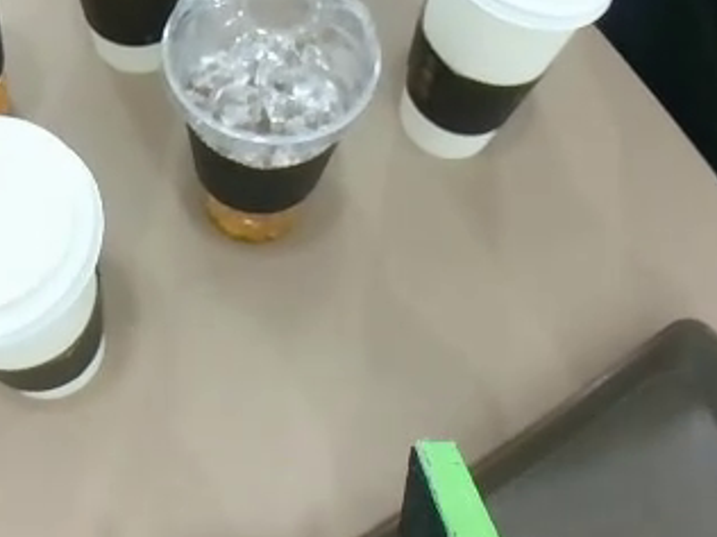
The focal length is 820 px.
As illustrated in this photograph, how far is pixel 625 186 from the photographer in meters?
0.52

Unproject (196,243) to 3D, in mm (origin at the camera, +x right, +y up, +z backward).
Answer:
(-90, 14, -450)

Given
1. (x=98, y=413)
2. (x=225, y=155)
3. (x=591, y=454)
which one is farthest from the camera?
(x=591, y=454)

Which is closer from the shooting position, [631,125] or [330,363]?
[330,363]

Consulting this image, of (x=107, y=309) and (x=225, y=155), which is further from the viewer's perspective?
(x=107, y=309)

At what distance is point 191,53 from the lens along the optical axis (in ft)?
1.03

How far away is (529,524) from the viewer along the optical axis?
422 mm

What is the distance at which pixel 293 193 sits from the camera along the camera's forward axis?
1.288ft

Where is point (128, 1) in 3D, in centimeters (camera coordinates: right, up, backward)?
(-12.1, 14.2, -41.0)

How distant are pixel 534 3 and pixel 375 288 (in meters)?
0.18

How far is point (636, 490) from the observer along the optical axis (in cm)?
44.0

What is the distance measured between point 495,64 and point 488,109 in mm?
47

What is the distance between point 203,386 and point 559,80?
30.9 cm

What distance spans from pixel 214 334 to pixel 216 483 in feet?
0.26

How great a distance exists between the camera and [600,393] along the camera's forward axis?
1.445 ft

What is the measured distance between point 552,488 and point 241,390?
0.18 metres

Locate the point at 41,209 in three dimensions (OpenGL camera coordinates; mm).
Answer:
(-108, 20, -268)

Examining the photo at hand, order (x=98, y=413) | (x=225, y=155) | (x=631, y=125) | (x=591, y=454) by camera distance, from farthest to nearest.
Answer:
(x=631, y=125) > (x=591, y=454) > (x=98, y=413) > (x=225, y=155)

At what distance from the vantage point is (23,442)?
394 millimetres

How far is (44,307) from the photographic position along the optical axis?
10.26 inches

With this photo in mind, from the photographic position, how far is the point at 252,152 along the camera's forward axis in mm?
330

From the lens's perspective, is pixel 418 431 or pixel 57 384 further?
pixel 418 431

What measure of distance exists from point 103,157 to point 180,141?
46 millimetres
